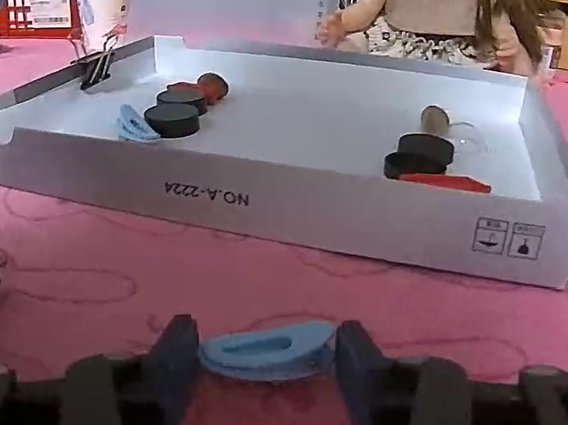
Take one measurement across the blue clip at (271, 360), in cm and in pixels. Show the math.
Actual size ≈ 1.6 cm
Endpoints: (266, 328), (275, 383)
Size in the image = √((275 - 266)² + (383 - 328)²) = 56 px
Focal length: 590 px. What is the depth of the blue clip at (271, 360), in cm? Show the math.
Depth = focal length · actual size / size in the image = 590 · 1.6 / 56 = 16.9 cm
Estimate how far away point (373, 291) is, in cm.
21.3
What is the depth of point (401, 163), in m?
0.308
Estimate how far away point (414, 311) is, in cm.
20.4
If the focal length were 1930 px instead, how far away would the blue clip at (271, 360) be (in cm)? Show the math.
Depth = focal length · actual size / size in the image = 1930 · 1.6 / 56 = 55.1 cm
